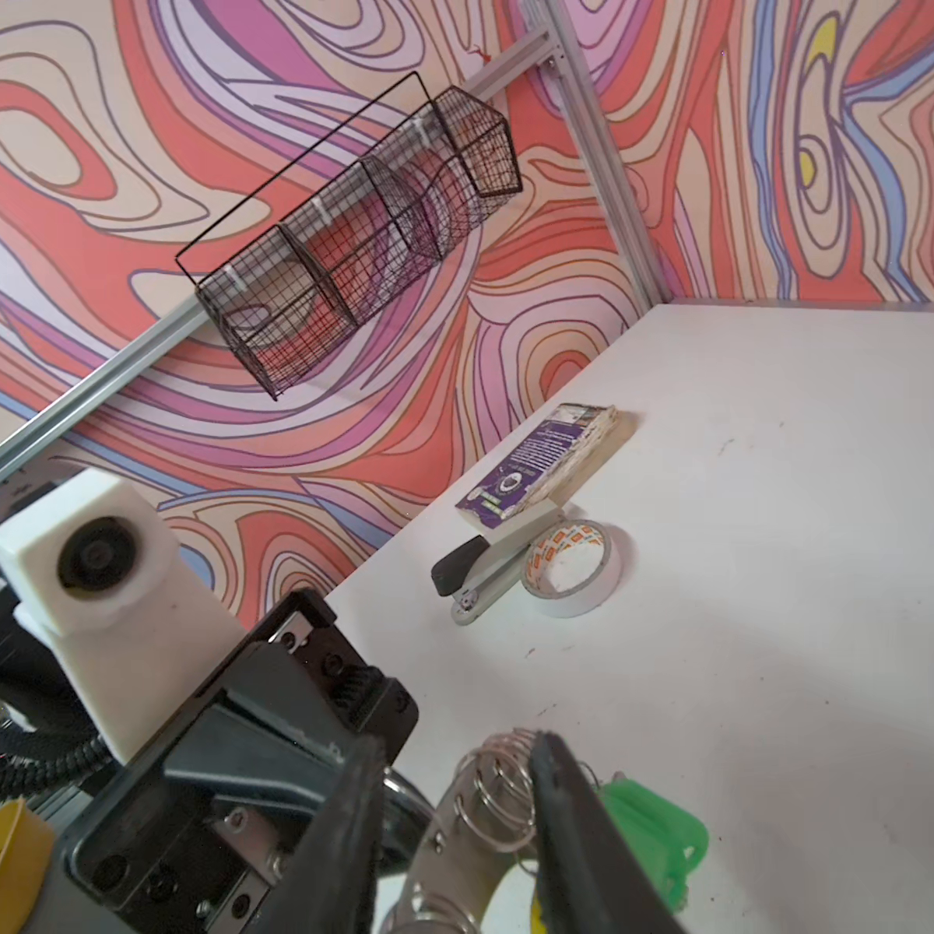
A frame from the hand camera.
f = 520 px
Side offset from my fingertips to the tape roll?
116 millimeters right
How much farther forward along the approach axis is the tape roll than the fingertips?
approximately 327 millimeters
